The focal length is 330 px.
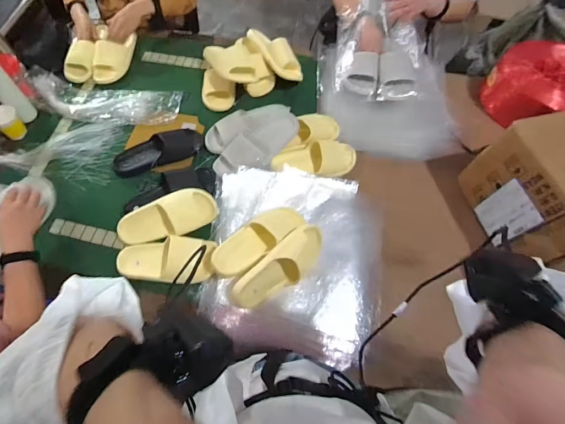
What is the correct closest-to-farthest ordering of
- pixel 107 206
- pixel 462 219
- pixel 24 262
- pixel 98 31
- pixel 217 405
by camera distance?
pixel 217 405
pixel 24 262
pixel 107 206
pixel 462 219
pixel 98 31

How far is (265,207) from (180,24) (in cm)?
92.0

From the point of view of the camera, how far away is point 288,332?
0.720m

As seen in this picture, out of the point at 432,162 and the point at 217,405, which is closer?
the point at 217,405

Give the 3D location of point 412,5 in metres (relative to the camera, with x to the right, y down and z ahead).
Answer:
(0.374, -0.602, 1.010)

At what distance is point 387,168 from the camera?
0.944 meters

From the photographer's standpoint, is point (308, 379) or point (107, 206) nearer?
point (308, 379)

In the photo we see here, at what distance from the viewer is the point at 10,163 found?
2.823ft

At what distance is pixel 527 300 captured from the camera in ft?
0.746

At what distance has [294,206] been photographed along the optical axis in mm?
832

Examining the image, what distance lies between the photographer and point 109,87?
982 mm

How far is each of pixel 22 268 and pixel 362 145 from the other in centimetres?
91.2

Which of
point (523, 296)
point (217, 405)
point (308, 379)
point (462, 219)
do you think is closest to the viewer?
point (523, 296)

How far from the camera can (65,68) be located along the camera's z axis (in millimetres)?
971

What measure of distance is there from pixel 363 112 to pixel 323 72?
7.54 inches

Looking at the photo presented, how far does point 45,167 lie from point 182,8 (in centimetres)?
68.7

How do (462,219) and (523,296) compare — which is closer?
(523,296)

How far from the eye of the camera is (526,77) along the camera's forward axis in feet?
3.069

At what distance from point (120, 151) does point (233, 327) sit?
595mm

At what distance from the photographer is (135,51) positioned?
3.384 ft

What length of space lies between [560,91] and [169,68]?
1083 millimetres

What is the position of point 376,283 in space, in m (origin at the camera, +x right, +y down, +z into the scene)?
(0.211, 0.165, 0.785)

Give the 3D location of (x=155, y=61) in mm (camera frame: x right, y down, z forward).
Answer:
(-418, -493, 1039)
